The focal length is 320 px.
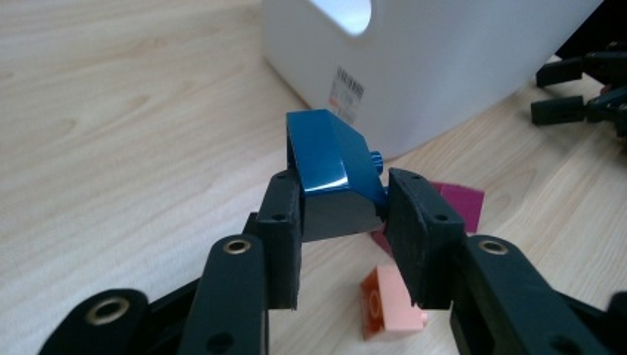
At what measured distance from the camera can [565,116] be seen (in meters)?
0.295

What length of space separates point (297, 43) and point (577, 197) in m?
0.262

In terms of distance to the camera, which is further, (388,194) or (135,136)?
(135,136)

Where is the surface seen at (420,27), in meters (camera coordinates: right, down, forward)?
(0.050, -0.071, 0.150)

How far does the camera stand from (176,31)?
0.960 ft

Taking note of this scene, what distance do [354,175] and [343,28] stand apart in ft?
0.392

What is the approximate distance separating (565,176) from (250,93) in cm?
28.3

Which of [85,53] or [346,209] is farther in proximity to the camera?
[85,53]

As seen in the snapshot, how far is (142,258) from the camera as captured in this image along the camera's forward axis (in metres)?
0.174

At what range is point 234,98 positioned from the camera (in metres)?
0.257

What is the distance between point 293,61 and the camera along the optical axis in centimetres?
24.2

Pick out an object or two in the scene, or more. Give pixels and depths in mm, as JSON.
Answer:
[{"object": "dark blue sloped brick", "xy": [330, 157], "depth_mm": 99}]

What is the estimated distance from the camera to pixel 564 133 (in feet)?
1.043

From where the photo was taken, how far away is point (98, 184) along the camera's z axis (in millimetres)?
193

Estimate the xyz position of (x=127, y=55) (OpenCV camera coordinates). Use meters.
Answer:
(-0.153, -0.101, 0.262)

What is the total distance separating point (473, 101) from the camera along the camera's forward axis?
246 mm

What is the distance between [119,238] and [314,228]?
13.0 cm
